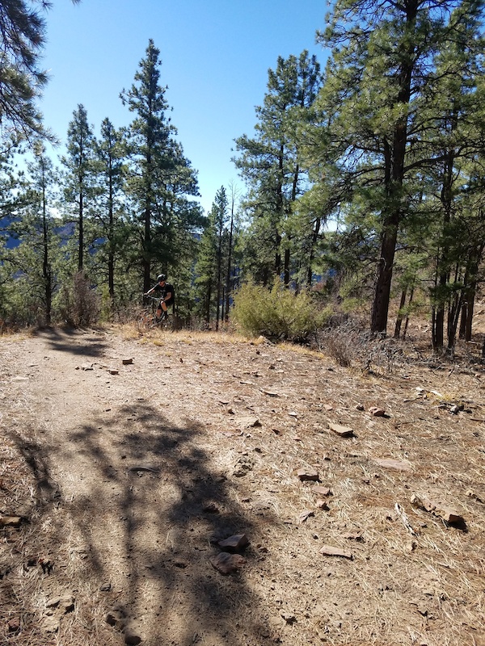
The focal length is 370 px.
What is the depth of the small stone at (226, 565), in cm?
182.1
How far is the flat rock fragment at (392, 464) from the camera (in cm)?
287.7
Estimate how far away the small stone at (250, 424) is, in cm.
346.2
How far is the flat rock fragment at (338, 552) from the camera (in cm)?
194.7
